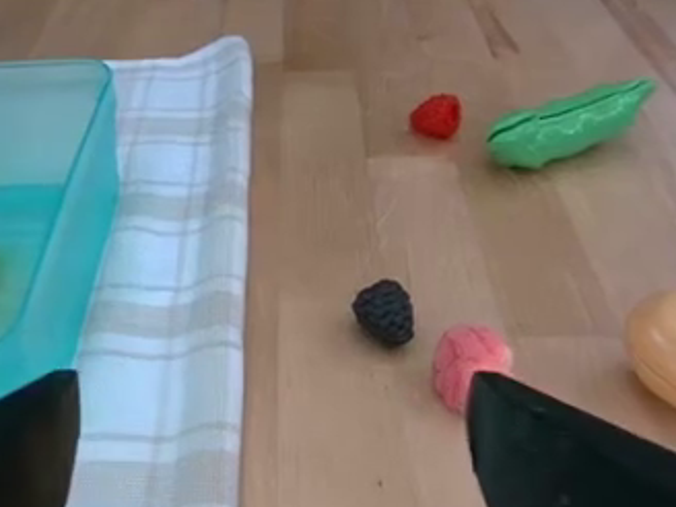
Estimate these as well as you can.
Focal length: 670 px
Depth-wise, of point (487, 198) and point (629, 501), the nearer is point (629, 501).
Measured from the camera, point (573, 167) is 38 centimetres away.
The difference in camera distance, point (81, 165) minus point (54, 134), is -8 centimetres.
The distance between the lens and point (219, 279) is 29 centimetres.
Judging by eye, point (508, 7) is 53 centimetres from the camera.
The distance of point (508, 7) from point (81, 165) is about 39 centimetres.
